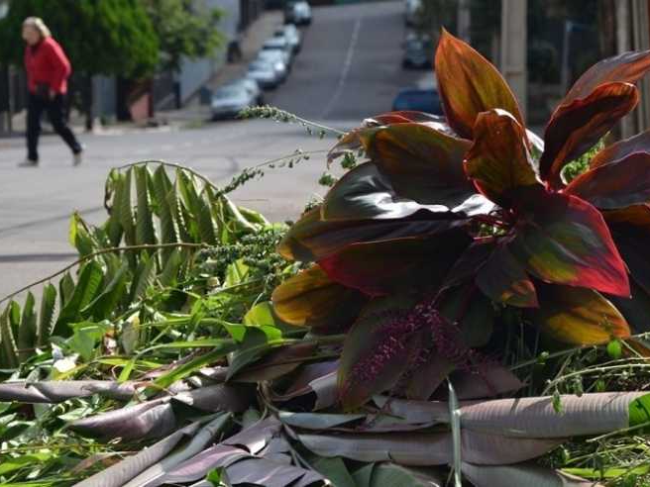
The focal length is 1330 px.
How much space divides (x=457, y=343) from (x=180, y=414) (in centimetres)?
70

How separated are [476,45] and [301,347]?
48954 millimetres

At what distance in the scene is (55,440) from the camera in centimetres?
315

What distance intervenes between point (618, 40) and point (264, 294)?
7.73 m

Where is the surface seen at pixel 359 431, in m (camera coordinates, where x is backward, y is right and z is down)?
(-2.82, 0.07, 0.40)

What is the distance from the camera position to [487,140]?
2.82 meters

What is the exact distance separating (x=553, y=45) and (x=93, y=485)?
5163cm

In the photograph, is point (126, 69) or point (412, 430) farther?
point (126, 69)

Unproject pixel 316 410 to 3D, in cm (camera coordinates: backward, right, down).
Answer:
(-295, -2, 37)

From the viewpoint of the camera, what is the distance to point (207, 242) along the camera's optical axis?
15.3ft

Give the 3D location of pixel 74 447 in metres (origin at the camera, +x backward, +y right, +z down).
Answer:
(-3.04, -0.57, 0.47)

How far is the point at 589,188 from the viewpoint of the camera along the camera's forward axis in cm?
299

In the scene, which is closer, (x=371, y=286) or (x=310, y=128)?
(x=371, y=286)

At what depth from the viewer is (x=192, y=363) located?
3.23 meters

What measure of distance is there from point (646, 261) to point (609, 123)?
1.07ft

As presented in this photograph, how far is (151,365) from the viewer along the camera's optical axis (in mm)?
3530

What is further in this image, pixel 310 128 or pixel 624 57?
pixel 310 128

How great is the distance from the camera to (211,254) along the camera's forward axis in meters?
3.92

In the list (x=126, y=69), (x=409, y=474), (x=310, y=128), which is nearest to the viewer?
(x=409, y=474)

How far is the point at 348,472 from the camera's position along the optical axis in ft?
9.07

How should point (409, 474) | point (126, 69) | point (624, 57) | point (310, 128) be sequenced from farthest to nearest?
point (126, 69) → point (310, 128) → point (624, 57) → point (409, 474)

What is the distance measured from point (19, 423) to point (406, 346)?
111 centimetres

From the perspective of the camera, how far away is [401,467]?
270 centimetres
